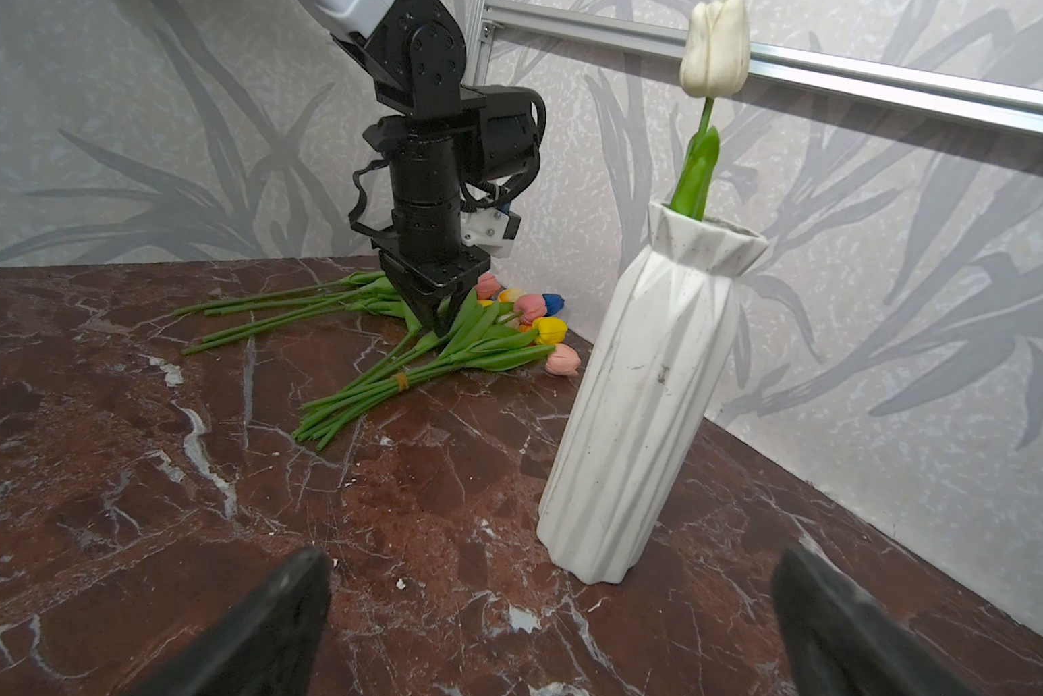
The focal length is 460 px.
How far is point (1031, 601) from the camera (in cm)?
43.9
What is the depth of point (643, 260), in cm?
27.3
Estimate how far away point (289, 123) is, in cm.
64.6
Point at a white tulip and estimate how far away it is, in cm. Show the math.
Pixel: (718, 50)
Endpoints: (686, 43), (750, 46)
Apparent span = √((750 − 686)² + (46 − 43)²) = 64 px
Real span ≈ 3.0 cm
Distance from the camera = focal length × real span ÷ apparent span = 460 × 3.0 ÷ 64 = 21.6 cm
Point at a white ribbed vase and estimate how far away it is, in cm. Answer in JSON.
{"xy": [668, 329], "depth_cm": 25.4}
